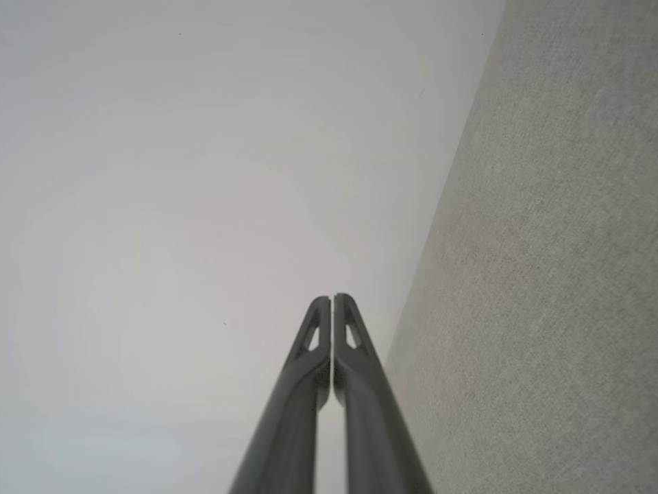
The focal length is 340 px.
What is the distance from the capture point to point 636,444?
5.42 inches

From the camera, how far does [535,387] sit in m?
0.197

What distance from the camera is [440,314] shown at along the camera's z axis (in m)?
0.346

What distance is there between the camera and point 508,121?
259 millimetres

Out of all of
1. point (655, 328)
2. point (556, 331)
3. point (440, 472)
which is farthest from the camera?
point (440, 472)

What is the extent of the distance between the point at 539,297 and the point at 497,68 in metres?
0.208

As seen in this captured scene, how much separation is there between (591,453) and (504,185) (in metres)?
0.173

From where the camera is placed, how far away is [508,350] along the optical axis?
226 millimetres

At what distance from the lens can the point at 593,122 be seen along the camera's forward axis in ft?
0.566

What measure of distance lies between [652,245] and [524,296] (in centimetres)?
8.6

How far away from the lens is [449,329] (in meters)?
0.317

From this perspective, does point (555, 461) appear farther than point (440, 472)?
No

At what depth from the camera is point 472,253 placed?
0.946ft

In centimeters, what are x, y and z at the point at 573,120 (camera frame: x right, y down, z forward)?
(13.9, -7.2, 18.7)

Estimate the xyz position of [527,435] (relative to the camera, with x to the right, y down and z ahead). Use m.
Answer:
(0.120, 0.114, 0.200)

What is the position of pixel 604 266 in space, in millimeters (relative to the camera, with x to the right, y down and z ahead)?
(132, 9, 158)

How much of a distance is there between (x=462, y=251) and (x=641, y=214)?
0.551 feet

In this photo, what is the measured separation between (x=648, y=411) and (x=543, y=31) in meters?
0.237

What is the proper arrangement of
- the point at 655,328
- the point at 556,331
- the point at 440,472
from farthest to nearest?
1. the point at 440,472
2. the point at 556,331
3. the point at 655,328

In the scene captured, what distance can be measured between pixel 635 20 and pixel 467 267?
0.191 metres

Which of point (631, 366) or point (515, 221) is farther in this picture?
point (515, 221)

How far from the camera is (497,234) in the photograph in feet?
0.826

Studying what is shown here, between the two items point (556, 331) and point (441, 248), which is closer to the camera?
point (556, 331)
